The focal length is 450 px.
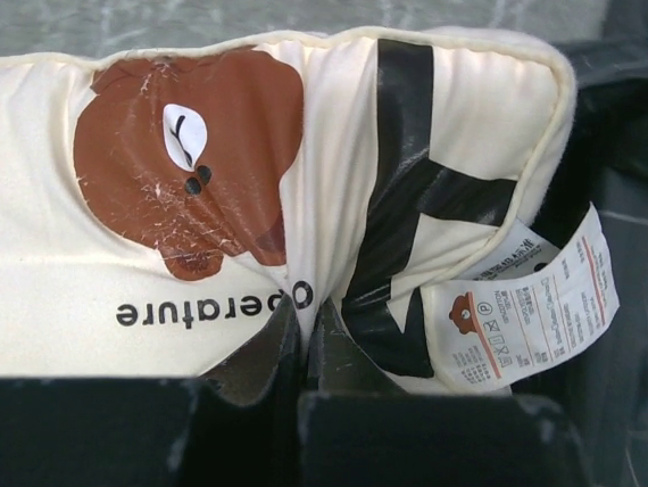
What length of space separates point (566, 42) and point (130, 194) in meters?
0.399

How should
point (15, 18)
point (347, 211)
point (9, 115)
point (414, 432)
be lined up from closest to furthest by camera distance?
1. point (414, 432)
2. point (347, 211)
3. point (9, 115)
4. point (15, 18)

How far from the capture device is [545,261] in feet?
0.495

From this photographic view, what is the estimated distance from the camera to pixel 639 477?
1.103ft

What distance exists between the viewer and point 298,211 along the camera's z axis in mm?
138

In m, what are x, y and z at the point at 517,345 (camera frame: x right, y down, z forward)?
(0.067, 0.035, 0.151)

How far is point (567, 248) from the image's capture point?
5.71 inches

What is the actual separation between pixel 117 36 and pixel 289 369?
11.58 inches

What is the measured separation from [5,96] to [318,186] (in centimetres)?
12.4

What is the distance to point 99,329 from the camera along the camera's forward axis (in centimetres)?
15.1

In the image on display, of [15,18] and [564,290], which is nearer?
[564,290]

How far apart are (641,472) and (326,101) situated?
38.7 centimetres

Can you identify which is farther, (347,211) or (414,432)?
(347,211)

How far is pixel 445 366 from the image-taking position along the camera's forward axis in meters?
0.153

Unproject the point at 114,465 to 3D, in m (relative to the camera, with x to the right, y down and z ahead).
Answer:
(-0.014, 0.015, 0.030)

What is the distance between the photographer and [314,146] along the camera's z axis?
0.139m

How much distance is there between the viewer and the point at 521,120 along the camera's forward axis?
137mm

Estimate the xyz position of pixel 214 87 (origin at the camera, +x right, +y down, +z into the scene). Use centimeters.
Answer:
(-3.7, -5.2, 15.0)

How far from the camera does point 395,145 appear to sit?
141mm

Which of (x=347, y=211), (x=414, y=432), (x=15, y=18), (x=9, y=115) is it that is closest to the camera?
(x=414, y=432)

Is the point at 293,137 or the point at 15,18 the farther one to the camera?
the point at 15,18

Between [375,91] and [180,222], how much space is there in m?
0.076
